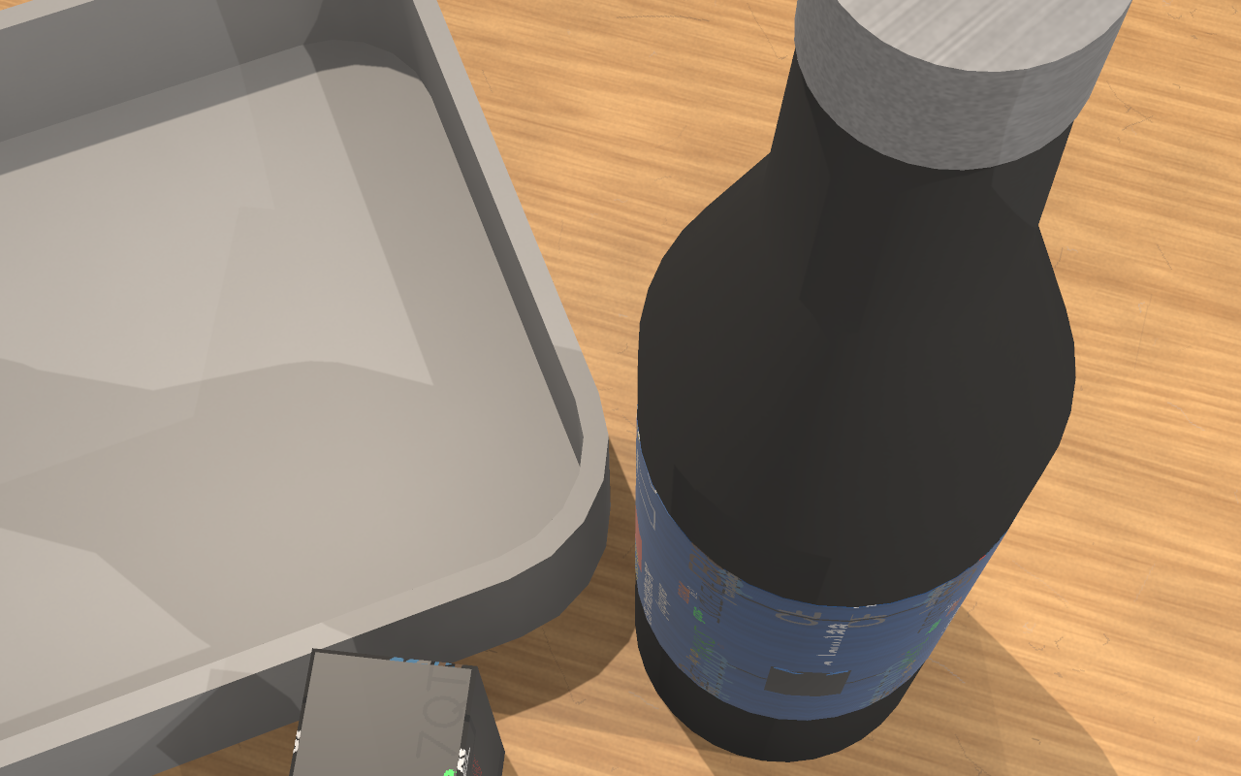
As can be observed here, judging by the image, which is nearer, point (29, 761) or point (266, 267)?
point (29, 761)

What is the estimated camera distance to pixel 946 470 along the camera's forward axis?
22.3 centimetres

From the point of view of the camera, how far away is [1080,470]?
385 mm

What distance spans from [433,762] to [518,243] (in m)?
0.115

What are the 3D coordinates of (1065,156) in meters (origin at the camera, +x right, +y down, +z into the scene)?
(0.103, -0.054, 0.415)

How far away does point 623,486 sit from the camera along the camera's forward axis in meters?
0.385

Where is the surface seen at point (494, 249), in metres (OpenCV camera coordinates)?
(-0.028, -0.031, 0.398)

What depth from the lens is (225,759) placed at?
36.2 cm

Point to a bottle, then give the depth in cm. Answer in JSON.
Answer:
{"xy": [856, 367], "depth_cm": 20.8}

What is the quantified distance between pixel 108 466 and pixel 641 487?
15.5 centimetres

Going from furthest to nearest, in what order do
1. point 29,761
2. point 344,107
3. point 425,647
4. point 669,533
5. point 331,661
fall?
1. point 344,107
2. point 425,647
3. point 29,761
4. point 331,661
5. point 669,533

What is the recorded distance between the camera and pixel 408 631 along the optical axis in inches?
13.36

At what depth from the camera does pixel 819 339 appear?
8.16 inches

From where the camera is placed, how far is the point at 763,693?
0.310 m

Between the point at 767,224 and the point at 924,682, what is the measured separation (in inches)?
7.37

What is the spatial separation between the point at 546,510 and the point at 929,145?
0.731 ft

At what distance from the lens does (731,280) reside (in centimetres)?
21.7

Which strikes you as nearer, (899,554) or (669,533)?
(899,554)
